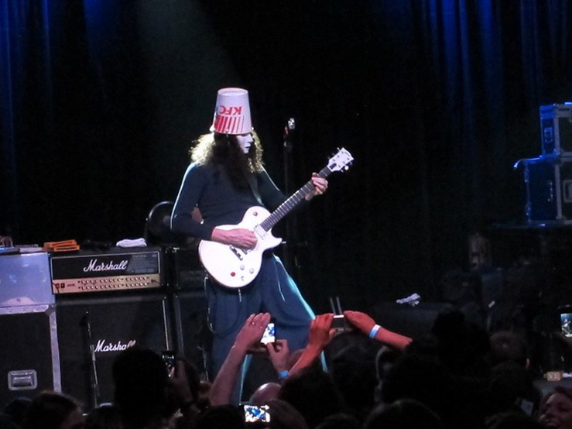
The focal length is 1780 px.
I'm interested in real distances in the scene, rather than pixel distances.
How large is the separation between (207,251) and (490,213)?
5.62m

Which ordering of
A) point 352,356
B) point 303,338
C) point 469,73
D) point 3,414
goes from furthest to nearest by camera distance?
point 469,73
point 303,338
point 352,356
point 3,414

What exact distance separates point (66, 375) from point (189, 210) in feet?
6.33

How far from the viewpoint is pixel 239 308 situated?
10130 millimetres

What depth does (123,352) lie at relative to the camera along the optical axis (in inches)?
218

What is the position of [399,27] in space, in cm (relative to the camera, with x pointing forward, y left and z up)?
(1493, -95, 157)

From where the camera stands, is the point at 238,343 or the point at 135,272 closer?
the point at 238,343

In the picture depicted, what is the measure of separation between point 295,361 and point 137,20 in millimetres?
6989

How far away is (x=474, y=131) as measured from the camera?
15.2 metres

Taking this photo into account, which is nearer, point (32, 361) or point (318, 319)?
point (318, 319)

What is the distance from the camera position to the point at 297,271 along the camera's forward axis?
14.2m

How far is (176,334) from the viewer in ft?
38.5

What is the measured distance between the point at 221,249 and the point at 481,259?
470 centimetres

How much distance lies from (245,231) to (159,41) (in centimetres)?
455

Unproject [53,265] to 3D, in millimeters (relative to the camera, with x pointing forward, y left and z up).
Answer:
(11650, 1523, -331)

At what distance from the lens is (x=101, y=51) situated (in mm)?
14159

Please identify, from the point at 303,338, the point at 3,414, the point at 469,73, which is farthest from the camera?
the point at 469,73

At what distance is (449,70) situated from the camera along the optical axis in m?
15.0

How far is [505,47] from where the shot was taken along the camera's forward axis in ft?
49.9

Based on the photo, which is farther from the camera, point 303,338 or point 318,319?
point 303,338

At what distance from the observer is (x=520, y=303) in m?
13.0

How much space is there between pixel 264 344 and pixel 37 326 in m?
3.94

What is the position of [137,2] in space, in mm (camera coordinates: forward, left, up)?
(14283, 1191, 1696)
